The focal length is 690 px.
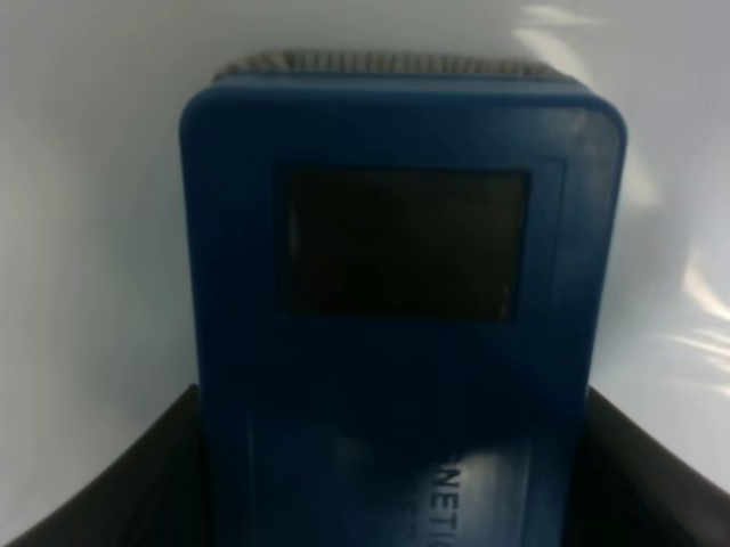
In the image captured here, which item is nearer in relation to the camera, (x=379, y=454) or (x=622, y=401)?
(x=379, y=454)

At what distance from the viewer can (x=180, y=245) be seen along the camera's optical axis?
122 mm

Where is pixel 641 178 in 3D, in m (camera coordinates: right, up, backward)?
(0.046, 0.016, -0.118)

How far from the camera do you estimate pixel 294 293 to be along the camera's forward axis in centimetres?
9.2

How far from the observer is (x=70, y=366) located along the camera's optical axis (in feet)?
0.430

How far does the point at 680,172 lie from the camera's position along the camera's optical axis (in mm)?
118

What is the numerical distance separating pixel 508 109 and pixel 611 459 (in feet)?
0.154

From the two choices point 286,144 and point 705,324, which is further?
point 705,324

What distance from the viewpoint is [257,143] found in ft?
0.282

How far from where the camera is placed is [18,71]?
0.366 ft

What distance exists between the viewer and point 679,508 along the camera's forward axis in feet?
0.257

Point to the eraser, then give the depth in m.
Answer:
(399,286), 0.092 m

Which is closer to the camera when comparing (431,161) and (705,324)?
(431,161)

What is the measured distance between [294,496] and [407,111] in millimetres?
58

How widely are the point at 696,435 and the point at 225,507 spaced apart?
9.2 cm

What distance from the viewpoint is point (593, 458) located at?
9.6 centimetres

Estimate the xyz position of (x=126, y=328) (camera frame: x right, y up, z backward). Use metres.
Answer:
(-0.044, -0.010, -0.128)

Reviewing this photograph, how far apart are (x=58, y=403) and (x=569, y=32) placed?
11.3cm
